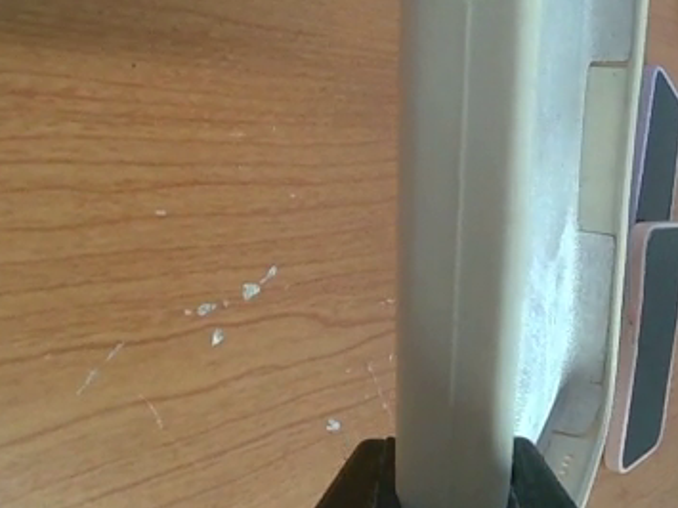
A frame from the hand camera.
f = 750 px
Query: how much further is point <77, 436> than point <487, 50> from the cam
In millimetres, please. Just the number.
Result: 117
Query: Which of point <480, 304> and point <661, 216> is at the greater distance from the camera?
Result: point <661, 216>
Query: How far from the camera would you say point <474, 33> is in millimetres? Just the number.
Result: 64
Query: Tell me how far into the scene point <159, 186> sits, measured from the camera. In millimetres, please. Just the number.
Result: 194
Query: Calculate the distance from point <661, 216> to point <77, 436>. In millimetres, please. Just the number.
Result: 401
Query: Point <677, 182>: less than 300 mm from camera?
Result: Nope
